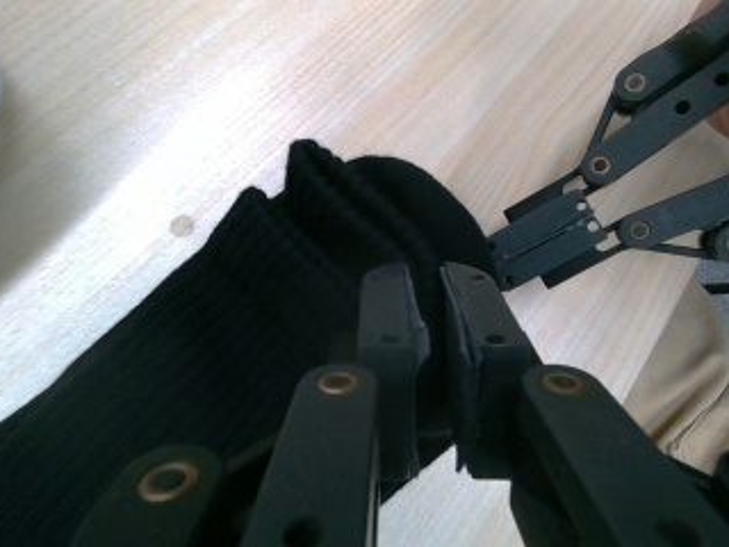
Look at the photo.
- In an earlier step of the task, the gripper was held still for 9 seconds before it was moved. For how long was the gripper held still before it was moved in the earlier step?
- The gripper was held still for 9 seconds.
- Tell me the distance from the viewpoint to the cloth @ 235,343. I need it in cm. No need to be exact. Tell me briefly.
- The cloth @ 235,343 sits about 12 centimeters away.
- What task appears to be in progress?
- Manipulating a black fabric item with grippers
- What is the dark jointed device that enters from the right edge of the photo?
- A second robotic gripper
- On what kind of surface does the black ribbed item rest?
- A light wood-grain tabletop
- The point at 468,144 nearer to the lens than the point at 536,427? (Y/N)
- N
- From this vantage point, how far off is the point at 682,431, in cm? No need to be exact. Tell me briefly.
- About 25 centimeters.
